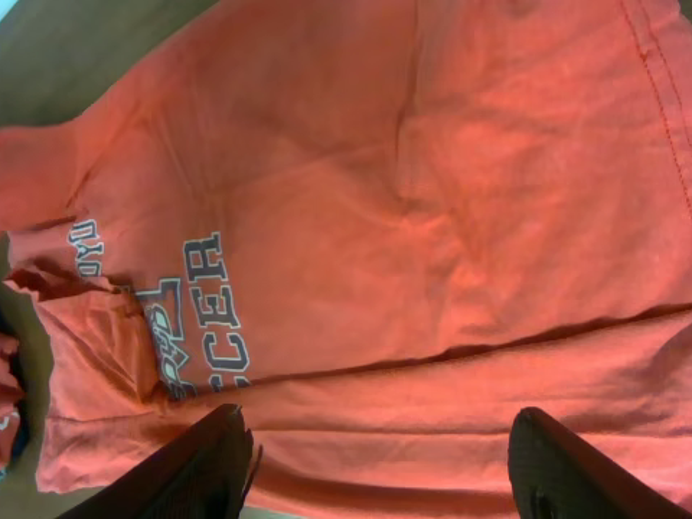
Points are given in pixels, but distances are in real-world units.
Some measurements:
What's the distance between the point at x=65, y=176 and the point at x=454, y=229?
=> Approx. 38.6 cm.
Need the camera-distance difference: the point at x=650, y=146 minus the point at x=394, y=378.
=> Approx. -9.5 cm.
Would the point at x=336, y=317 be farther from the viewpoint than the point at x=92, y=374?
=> No.
